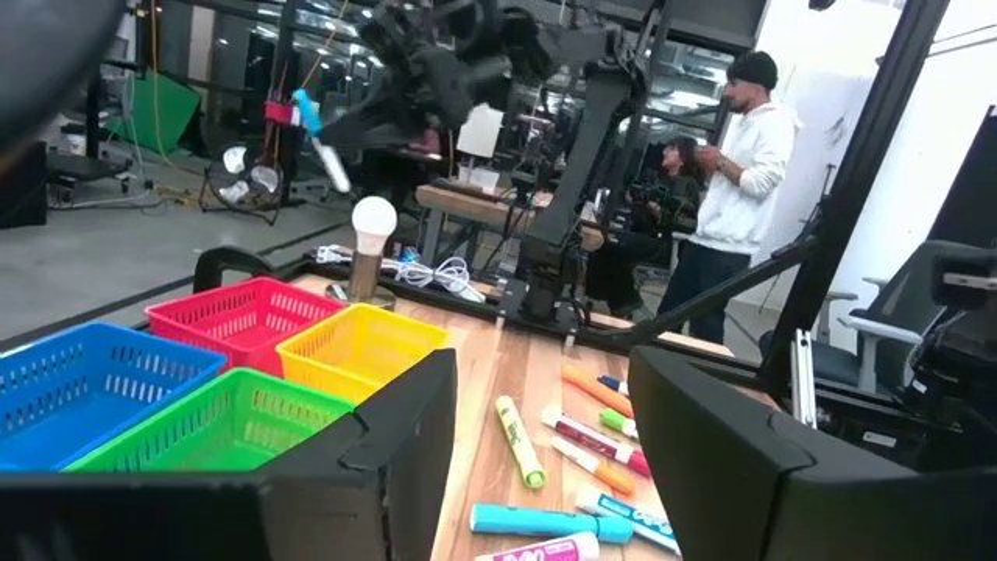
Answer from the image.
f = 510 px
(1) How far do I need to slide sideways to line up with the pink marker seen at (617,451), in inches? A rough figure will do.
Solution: Probably 4 inches to the right.
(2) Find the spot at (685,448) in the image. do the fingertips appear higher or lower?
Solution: In the image, the fingertips appear higher than the spot at (685,448).
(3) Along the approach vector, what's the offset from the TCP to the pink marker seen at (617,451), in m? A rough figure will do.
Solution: The pink marker seen at (617,451) is 0.30 meters ahead.
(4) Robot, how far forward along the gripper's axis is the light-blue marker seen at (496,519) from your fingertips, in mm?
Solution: It's 179 millimeters.
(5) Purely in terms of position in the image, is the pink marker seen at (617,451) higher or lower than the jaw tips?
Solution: The pink marker seen at (617,451) is lower in the image.
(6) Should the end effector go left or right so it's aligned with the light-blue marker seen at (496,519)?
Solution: The answer is left.
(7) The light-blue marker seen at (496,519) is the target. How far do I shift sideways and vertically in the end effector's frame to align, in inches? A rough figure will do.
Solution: To center the light-blue marker seen at (496,519) on the tool axis, the gripper moves 1 inch to the left and 9 inches down.
